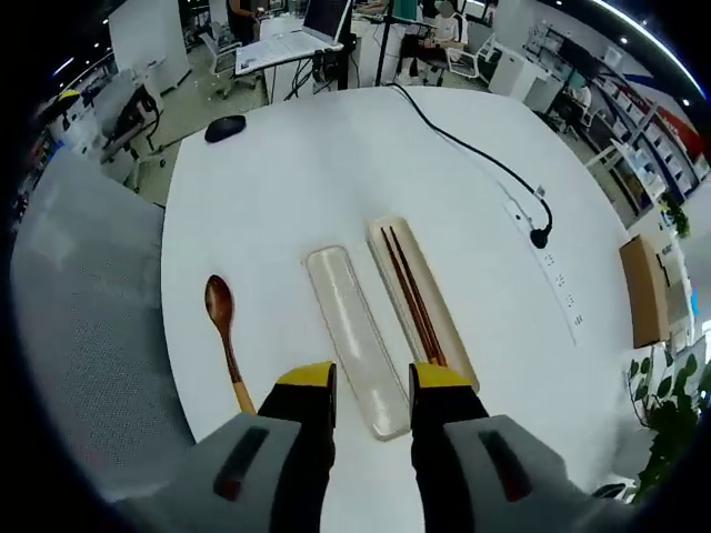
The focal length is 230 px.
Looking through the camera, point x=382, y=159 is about 378 mm away.
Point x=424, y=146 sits 409 mm from the camera.
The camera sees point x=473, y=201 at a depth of 357 mm.
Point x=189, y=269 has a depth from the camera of 264 mm.
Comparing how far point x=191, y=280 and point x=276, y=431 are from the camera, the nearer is point x=276, y=431.
